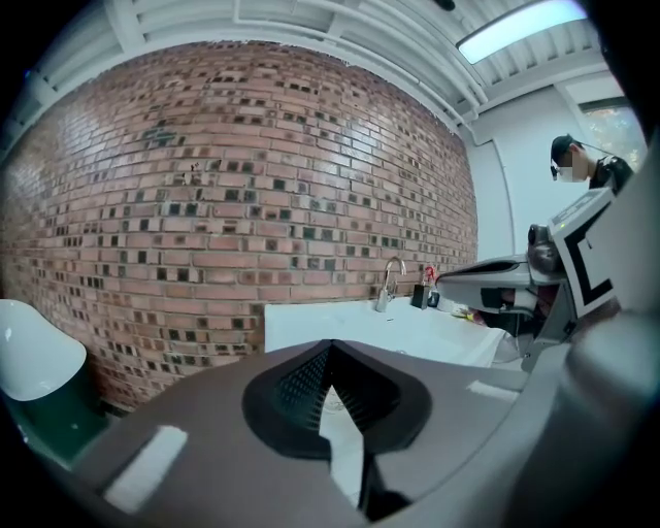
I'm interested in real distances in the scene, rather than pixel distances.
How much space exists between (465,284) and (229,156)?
30.19 inches

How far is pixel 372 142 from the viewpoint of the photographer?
2.348 ft

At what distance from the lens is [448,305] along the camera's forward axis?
0.708 m

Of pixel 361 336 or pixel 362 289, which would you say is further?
pixel 362 289

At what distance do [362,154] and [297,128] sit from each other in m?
0.341

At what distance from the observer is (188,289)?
450mm

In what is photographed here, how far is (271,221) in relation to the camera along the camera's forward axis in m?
0.556

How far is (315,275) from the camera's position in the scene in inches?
24.78

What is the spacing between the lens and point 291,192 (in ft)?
1.892

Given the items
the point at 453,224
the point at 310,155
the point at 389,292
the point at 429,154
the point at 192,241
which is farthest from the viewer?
the point at 453,224

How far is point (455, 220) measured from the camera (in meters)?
1.047

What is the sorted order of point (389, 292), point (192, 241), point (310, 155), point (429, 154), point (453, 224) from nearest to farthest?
point (192, 241)
point (310, 155)
point (389, 292)
point (429, 154)
point (453, 224)

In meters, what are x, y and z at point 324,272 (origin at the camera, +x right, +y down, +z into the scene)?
(-0.022, 0.042, 0.645)

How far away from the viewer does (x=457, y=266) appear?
107.7 centimetres

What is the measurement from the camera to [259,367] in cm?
6.6

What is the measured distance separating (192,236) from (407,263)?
1.016 meters

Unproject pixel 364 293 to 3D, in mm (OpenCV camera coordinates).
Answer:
(167, 147, 727)

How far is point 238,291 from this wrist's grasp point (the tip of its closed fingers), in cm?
53.9

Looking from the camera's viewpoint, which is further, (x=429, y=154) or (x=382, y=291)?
(x=429, y=154)

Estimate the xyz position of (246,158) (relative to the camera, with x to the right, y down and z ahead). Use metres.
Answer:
(-0.324, -0.412, 0.502)

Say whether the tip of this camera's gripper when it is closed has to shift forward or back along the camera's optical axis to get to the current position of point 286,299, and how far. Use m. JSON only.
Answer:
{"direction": "forward", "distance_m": 0.481}

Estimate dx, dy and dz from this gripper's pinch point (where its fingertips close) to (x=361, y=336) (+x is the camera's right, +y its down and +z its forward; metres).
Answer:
(0.097, 0.191, 0.369)

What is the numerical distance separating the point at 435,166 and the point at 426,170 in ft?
0.564

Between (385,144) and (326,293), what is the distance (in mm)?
888

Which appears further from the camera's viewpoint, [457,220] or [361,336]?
[457,220]

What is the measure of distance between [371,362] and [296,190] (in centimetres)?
63.5

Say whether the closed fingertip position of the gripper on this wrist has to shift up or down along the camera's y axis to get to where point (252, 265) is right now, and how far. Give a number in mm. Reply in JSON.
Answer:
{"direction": "up", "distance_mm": 43}
